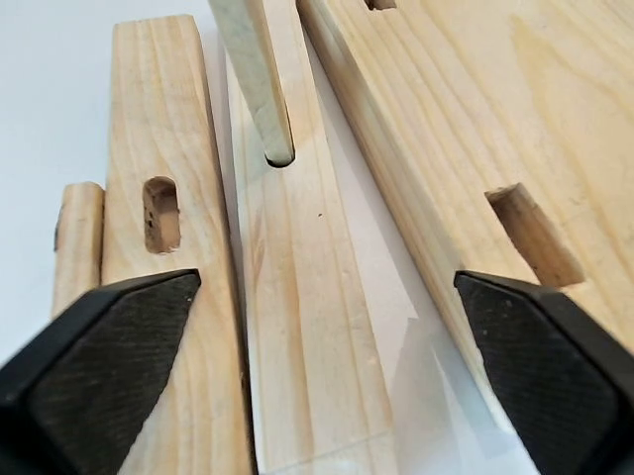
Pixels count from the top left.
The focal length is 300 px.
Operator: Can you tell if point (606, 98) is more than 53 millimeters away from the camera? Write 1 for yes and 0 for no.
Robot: 1
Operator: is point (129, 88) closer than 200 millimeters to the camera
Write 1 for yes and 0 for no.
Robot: 1
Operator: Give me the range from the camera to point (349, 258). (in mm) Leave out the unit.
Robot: 93
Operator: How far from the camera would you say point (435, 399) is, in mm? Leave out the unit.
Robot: 102
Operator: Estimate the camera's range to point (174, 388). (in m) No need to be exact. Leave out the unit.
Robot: 0.08
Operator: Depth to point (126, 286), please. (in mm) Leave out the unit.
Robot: 69
